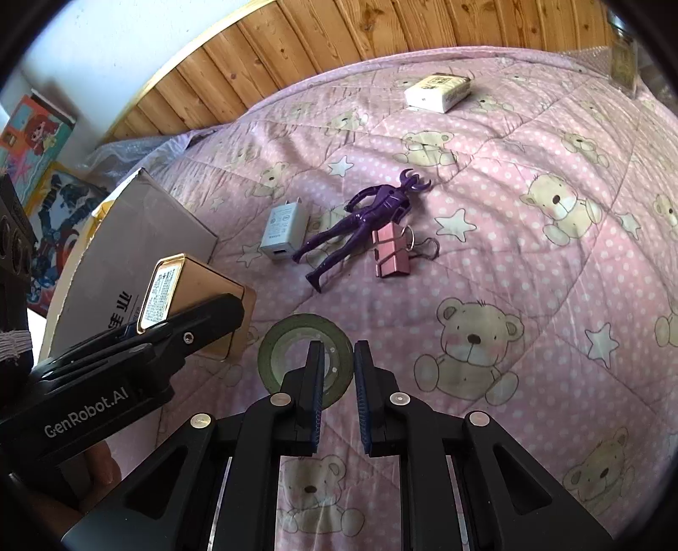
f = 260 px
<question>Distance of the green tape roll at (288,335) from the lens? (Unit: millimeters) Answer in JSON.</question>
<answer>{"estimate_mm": 134}</answer>
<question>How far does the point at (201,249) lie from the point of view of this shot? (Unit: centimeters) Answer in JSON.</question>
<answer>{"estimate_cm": 24.5}</answer>
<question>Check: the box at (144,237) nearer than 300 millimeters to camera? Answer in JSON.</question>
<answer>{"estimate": true}</answer>
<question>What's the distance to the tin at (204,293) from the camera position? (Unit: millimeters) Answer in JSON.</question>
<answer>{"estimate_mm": 117}</answer>
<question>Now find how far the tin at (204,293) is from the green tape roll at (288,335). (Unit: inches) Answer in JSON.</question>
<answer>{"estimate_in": 1.9}</answer>
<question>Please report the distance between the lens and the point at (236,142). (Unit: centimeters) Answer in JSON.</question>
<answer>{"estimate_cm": 39.6}</answer>
